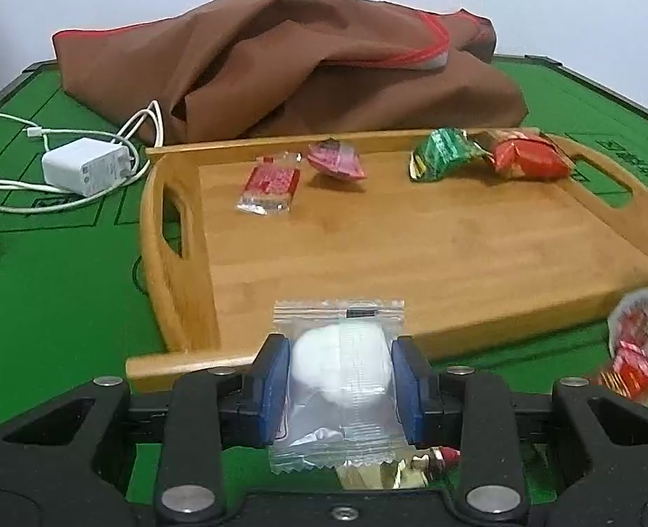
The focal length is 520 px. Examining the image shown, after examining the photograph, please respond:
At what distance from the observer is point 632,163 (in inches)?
20.10

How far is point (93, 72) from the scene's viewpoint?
585 mm

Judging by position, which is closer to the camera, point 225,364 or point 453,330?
point 225,364

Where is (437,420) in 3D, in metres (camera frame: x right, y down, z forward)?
(0.022, 0.032, 0.100)

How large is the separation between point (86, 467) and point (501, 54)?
41.53 inches

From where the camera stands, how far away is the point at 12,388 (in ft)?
0.74

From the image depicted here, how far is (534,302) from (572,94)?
2.131 feet

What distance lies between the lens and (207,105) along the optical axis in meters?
0.41

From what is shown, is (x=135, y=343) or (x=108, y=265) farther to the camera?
(x=108, y=265)

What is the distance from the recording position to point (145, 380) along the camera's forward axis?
0.694 ft

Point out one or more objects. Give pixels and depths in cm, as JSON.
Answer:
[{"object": "white charger", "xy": [85, 169], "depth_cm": 37.6}, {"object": "jelly cup", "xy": [644, 329], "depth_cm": 24.0}, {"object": "small red bar", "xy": [271, 185], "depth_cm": 38.0}, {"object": "small red packet", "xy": [632, 375], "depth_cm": 20.6}, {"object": "brown cloth bag", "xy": [290, 73], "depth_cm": 40.3}, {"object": "white sweet", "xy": [341, 375], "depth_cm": 14.1}]

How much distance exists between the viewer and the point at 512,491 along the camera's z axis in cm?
6.2

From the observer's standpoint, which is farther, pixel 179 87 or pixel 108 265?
pixel 179 87

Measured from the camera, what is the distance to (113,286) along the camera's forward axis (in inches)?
11.88

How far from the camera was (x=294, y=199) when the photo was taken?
0.38 meters

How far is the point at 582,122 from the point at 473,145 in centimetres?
31.3

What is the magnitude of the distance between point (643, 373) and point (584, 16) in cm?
100.3

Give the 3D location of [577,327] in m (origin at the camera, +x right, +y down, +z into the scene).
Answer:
(0.149, 0.040, 0.281)
